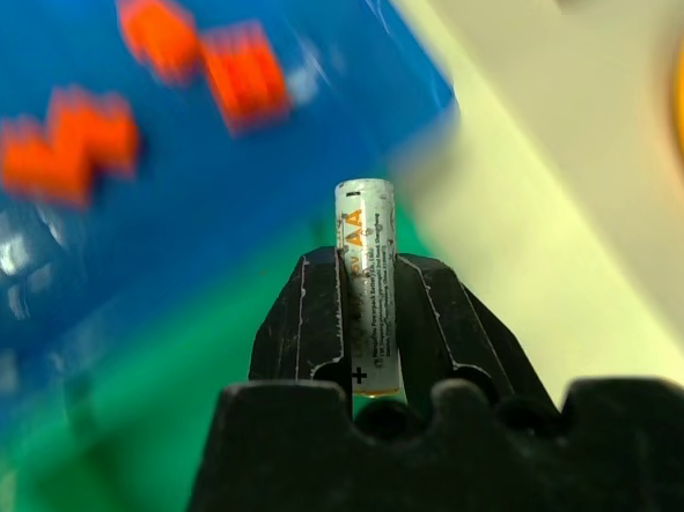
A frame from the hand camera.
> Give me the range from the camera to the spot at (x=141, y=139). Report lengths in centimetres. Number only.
20.3
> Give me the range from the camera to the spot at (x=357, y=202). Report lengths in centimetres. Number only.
9.9
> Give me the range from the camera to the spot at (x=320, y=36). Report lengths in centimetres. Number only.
22.3
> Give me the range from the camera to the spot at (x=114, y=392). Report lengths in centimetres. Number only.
16.8
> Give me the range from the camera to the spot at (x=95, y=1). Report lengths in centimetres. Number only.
21.1
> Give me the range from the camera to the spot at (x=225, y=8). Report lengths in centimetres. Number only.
22.4
